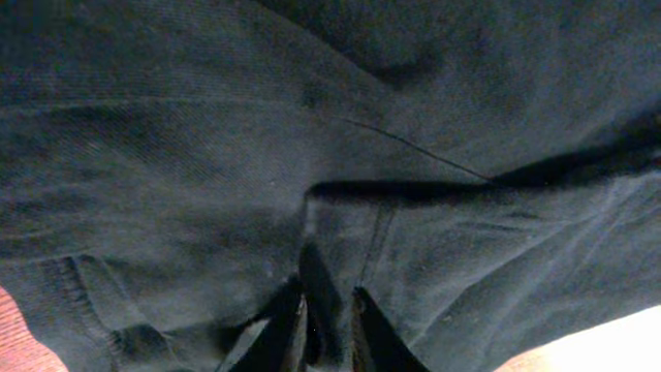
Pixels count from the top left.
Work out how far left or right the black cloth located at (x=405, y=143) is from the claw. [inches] The off-center distance of the black cloth from the gripper centerline is 0.8 inches to the right.
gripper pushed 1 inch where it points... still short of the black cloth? No
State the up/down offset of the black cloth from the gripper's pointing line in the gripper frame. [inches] The TCP, moving up or down in the tool frame to center on the black cloth, needs to go 1.7 inches up.
